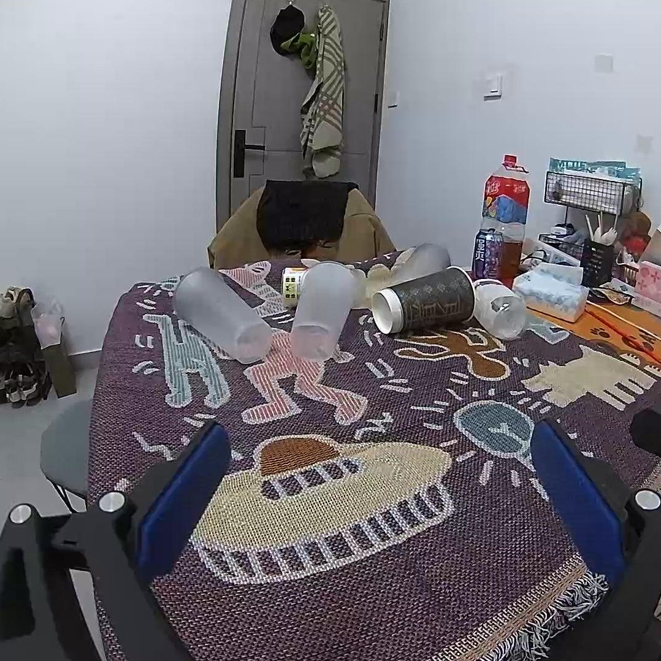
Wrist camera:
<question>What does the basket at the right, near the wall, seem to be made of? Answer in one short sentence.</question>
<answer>It seems to be made of dark metal wire.</answer>
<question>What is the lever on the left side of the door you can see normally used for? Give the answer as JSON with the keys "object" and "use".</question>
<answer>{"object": "door handle", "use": "opening and closing the door"}</answer>
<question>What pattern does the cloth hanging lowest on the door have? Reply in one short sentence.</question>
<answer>It has a plaid pattern of crossing stripes.</answer>
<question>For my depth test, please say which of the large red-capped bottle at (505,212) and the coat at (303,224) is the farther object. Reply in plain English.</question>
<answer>the coat</answer>
